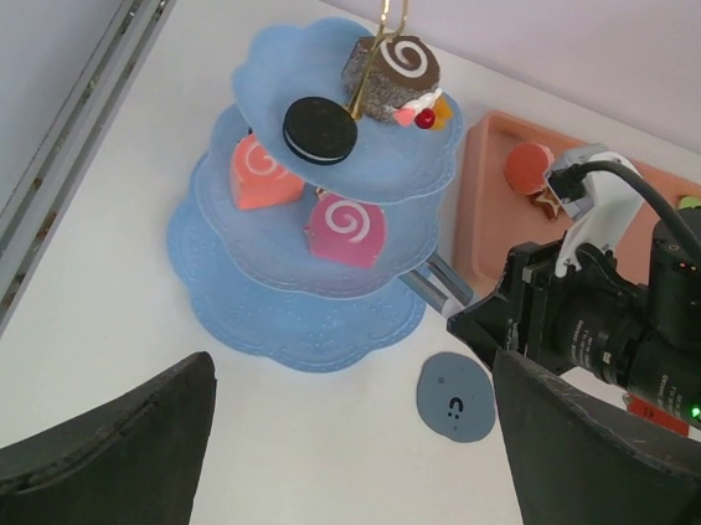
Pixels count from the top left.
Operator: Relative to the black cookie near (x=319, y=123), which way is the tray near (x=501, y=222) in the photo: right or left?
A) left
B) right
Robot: B
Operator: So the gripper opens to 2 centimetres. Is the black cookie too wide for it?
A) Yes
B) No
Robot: A
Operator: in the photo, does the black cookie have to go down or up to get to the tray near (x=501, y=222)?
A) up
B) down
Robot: B
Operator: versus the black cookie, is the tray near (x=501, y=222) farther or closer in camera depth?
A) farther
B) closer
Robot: A
